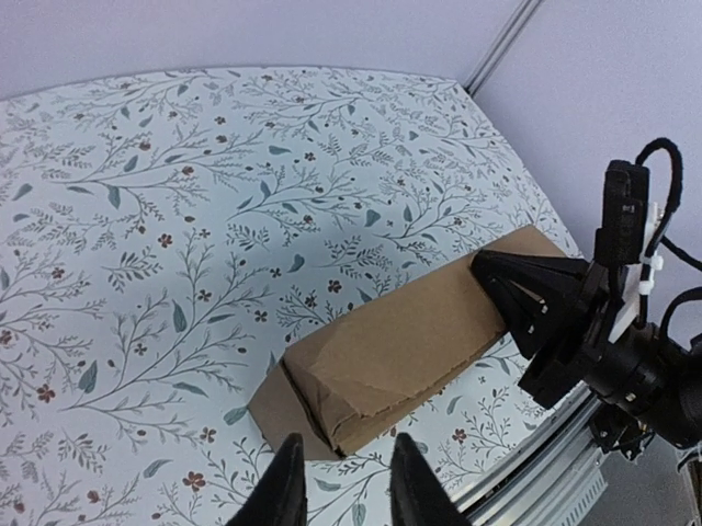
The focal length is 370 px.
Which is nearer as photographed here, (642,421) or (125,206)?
(642,421)

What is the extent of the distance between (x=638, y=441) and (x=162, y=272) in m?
0.780

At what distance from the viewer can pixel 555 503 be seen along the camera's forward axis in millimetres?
370

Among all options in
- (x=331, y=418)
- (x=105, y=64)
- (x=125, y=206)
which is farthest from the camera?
(x=105, y=64)

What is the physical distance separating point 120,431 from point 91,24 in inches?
20.71

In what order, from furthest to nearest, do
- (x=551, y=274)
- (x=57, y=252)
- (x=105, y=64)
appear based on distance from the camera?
(x=105, y=64), (x=57, y=252), (x=551, y=274)

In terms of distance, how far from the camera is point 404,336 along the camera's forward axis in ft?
0.676

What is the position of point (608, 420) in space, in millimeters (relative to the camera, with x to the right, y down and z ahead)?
(413, 258, 455)

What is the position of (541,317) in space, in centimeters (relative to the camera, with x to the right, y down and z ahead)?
(12.2, 3.8, 21.2)

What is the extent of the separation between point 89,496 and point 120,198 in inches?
12.65

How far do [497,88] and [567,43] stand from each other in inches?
8.75

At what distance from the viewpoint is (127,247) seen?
35.9 cm

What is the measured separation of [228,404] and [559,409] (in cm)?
44.6

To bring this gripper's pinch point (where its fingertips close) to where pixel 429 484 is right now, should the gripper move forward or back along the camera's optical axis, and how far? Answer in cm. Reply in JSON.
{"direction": "back", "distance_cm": 2.6}

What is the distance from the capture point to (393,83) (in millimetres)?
706

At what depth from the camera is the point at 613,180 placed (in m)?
0.150

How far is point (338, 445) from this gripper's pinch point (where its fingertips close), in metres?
0.095

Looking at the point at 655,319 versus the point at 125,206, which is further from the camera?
the point at 655,319

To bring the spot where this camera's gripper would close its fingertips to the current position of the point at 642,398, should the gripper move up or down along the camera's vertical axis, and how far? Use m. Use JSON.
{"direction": "down", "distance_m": 0.033}

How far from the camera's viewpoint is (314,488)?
307mm

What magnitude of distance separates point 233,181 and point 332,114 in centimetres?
22.8

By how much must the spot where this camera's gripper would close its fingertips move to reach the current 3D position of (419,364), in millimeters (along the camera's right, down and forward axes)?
(39, 6, 105)

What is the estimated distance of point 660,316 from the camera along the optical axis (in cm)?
57.3

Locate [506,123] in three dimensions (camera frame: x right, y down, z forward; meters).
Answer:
(0.387, -0.326, 0.817)

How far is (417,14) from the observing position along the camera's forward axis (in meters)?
0.615

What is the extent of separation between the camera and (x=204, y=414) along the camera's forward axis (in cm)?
30.9

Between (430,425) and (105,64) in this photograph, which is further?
(105,64)
